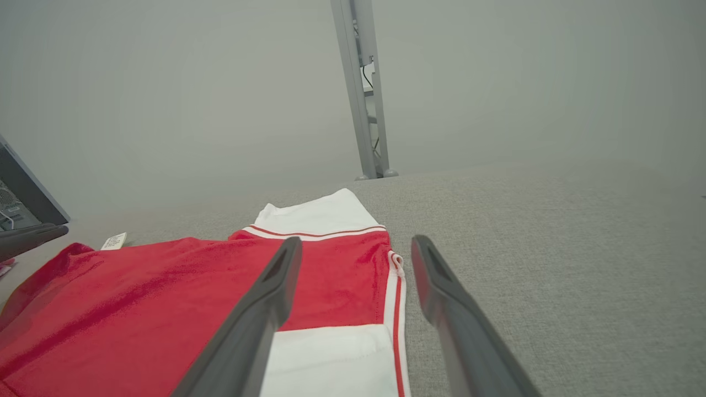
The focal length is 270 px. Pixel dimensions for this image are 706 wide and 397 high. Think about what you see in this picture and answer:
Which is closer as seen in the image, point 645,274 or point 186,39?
point 645,274

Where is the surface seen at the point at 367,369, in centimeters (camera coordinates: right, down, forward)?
(0.8, 8.9, 16.2)

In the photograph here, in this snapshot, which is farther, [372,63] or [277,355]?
[372,63]

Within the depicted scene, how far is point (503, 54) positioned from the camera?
1.742 feet

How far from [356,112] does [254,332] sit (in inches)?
24.58

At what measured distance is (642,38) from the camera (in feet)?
1.582

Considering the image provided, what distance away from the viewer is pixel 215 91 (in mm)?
614

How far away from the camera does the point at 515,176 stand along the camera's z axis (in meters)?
0.342

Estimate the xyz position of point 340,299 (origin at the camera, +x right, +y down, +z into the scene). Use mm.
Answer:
(-10, 61, 211)

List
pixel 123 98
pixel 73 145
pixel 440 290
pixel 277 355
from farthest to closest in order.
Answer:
1. pixel 73 145
2. pixel 123 98
3. pixel 277 355
4. pixel 440 290

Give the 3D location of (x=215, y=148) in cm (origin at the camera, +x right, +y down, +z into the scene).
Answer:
(-35.0, -18.5, 68.9)

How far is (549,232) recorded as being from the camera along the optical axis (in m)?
0.244

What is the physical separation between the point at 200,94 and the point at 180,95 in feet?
0.159

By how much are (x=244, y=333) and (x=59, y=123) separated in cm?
98.9

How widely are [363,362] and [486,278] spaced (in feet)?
0.373

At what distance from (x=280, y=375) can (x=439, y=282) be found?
13.7cm

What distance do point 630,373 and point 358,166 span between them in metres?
0.614

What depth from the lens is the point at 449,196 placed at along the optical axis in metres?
0.324

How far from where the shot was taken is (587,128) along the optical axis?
58.8 cm

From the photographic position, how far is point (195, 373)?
5.6 centimetres

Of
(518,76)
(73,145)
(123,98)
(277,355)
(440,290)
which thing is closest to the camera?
(440,290)

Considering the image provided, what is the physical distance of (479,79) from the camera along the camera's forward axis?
22.12 inches

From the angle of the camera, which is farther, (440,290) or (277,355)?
(277,355)
